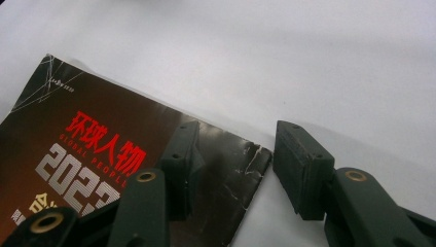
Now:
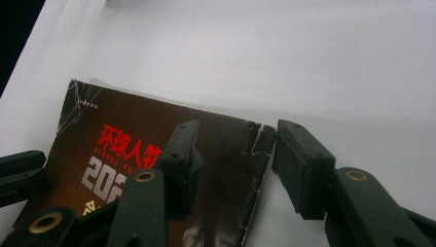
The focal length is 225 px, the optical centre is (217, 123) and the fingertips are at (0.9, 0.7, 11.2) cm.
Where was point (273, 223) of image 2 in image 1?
out of view
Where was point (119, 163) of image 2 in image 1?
[88, 155]
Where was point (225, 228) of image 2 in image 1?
out of view
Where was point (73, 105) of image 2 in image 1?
[42, 82]
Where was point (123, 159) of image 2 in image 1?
[94, 152]
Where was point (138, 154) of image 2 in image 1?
[112, 150]
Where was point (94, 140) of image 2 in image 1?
[61, 125]
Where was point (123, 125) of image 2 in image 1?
[101, 115]
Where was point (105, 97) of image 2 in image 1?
[84, 82]
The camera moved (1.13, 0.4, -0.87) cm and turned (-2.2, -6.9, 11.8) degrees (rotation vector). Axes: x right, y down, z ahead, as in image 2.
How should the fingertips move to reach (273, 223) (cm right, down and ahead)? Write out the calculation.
Same point in image 1: out of view, so can't triangulate
Depth ≈ 10.5 cm
Right of the camera = (x − centre x) × depth ÷ focal length = (273 − 217) × 10.5 ÷ 225 = 2.6 cm
Down from the camera = (y − centre y) × depth ÷ focal length = (223 − 123) × 10.5 ÷ 225 = 4.7 cm
From the fingertips = (right, down, depth) − fingertips = (2.6, 4.7, 10.5) − (0.9, 0.7, 11.2) = (1.7, 4.0, -0.7) cm
Would the fingertips close on that exact spot? no
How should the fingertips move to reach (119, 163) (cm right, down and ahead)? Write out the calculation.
Same point in image 1: (88, 155)
Lens distortion: small
Without the rotation = (88, 155) rotated by (2.2, 6.9, -11.8) degrees = (130, 166)
Shift in x = 130 − 119 = 11 px
Pixels from centre = 130 − 217 = -87 px
Depth = (focal length × move right − pixels from centre × move ahead) ÷ shift = (225 × 1.13 − (-87) × (-0.87)) ÷ 11 = (254.25 − 75.69) ÷ 11 = 178.56 ÷ 11 = 16.2 cm
Right of the camera = (x − centre x) × depth ÷ focal length = (119 − 217) × 16.2 ÷ 225 = -7.1 cm
Down from the camera = (y − centre y) × depth ÷ focal length = (163 − 123) × 16.2 ÷ 225 = 2.9 cm
From the fingertips = (right, down, depth) − fingertips = (-7.1, 2.9, 16.2) − (0.9, 0.7, 11.2) = (-8.0, 2.2, 5.0) cm
Would the fingertips close on that exact spot? no
